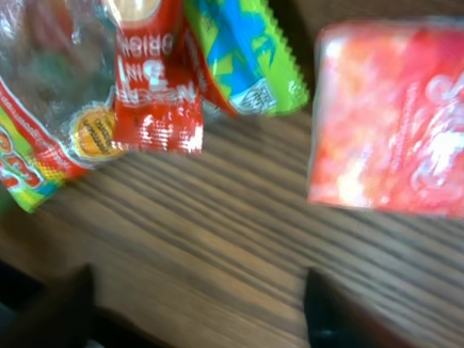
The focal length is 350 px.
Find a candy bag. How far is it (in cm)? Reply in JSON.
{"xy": [428, 132], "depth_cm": 9.2}
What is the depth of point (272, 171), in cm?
14.8
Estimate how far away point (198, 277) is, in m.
0.197
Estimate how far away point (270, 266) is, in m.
0.175
